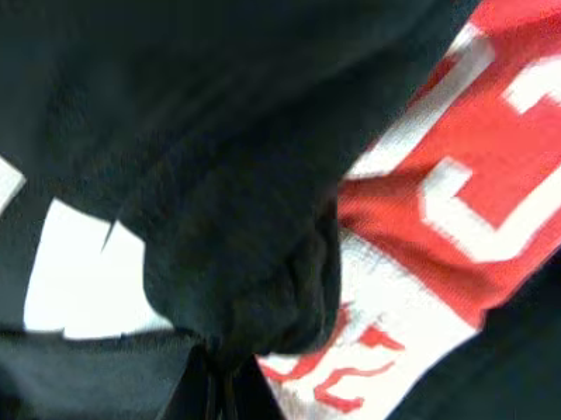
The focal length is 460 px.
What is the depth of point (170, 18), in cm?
10.5
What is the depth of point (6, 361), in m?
0.137
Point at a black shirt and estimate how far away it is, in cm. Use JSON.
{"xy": [127, 90], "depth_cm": 10.9}
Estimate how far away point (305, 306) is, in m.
0.102
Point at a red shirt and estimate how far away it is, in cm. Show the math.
Position in the image: (505, 160)
Edges: (396, 123), (554, 252)
Apparent size = √((554 - 396)² + (252 - 123)²) = 204 px
Actual size ≈ 5.0 cm
Depth = focal length · actual size / apparent size = 460 · 5.0 / 204 = 11.3 cm
